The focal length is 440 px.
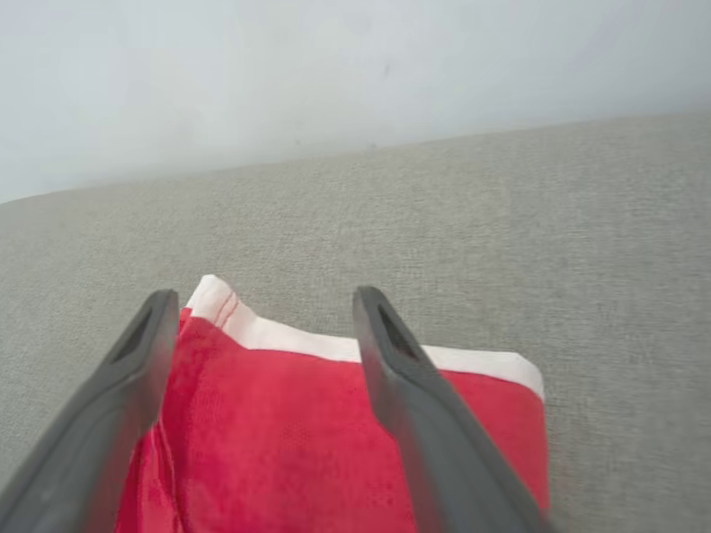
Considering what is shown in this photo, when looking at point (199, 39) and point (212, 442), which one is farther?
point (199, 39)

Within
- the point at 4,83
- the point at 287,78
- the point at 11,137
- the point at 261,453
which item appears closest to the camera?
the point at 261,453

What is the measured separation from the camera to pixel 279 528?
0.475 feet

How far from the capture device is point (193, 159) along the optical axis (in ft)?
1.882

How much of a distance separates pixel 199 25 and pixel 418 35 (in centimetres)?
22.2

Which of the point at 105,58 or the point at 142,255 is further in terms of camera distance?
the point at 105,58

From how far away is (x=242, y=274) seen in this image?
0.278 m

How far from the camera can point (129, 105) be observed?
0.528 metres

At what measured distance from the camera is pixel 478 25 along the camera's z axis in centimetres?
41.8

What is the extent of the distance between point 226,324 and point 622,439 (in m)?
0.163

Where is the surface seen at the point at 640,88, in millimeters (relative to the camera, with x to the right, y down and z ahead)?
(249, -157, 437)

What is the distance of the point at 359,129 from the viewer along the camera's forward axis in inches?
19.96

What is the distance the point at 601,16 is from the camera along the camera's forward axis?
1.313 ft

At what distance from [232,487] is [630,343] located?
0.172 meters

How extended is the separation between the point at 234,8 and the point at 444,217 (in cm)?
32.2

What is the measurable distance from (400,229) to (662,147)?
0.518 feet

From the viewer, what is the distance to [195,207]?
358mm

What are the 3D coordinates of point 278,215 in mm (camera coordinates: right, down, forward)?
(-57, -38, 320)

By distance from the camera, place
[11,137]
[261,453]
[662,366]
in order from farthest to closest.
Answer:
[11,137] > [662,366] > [261,453]

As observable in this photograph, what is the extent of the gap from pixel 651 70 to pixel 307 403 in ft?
1.412

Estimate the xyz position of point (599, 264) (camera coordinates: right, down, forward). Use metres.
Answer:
(0.115, 0.000, 0.231)

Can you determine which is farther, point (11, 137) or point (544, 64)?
point (11, 137)

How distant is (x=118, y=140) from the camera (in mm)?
571
